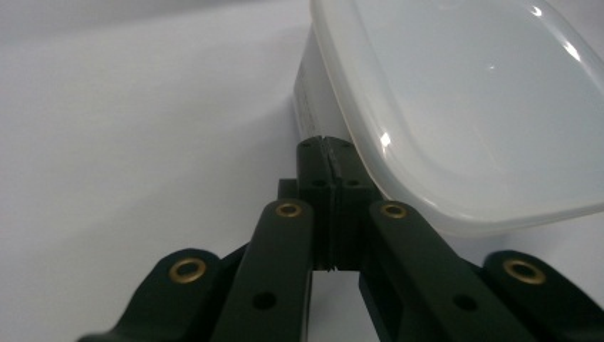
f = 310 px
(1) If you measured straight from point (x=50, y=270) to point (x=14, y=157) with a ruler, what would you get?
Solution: 5 centimeters.
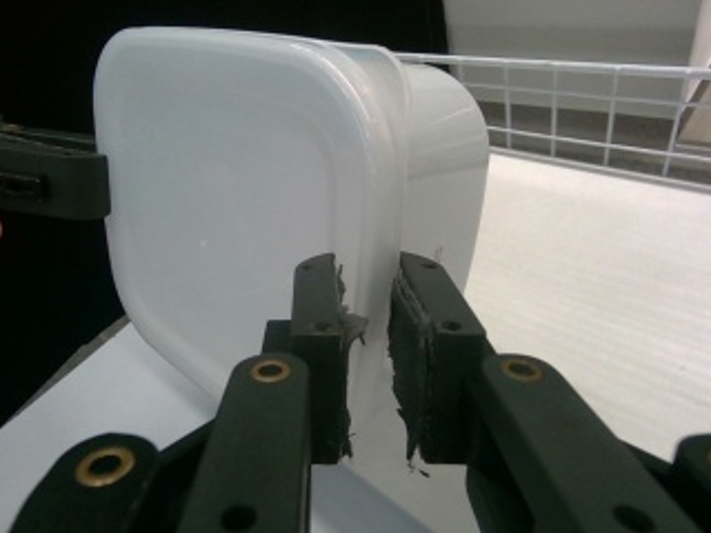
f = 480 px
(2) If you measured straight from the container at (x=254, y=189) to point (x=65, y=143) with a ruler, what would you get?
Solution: 9 centimeters.
